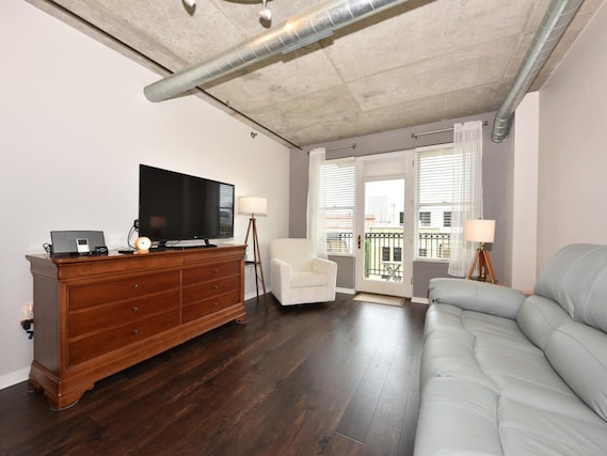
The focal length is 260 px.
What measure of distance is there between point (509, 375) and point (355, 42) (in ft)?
8.15

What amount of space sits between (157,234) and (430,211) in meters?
3.61

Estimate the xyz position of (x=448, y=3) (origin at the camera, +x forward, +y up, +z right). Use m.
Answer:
(1.80, 1.57, 1.01)

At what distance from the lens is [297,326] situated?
293cm

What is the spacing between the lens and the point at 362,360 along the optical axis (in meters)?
2.19

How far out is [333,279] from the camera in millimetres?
3677

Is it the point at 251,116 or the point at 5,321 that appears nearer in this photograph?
the point at 5,321

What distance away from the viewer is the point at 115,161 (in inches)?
92.4

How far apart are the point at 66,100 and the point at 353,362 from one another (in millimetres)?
3153

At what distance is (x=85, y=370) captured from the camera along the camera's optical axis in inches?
66.1

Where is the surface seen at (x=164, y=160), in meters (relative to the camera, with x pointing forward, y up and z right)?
(2.74, 0.72, -1.50)

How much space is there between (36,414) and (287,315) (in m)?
2.25

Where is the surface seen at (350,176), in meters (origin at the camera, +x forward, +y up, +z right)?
(4.53, 0.90, 0.83)

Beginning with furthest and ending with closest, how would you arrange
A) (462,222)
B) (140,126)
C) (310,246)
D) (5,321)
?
(310,246) > (462,222) > (140,126) > (5,321)

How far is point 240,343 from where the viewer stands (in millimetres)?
2486

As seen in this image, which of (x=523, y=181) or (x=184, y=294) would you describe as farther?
(x=523, y=181)

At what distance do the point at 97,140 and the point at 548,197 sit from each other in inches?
169

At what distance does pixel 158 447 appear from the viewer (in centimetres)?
130

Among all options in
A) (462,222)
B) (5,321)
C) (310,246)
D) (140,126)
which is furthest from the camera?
(310,246)

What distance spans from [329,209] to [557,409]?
3.88 metres

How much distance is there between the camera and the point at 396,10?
1.87 m

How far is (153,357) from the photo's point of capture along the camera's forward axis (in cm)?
217

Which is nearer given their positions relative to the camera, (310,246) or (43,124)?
(43,124)
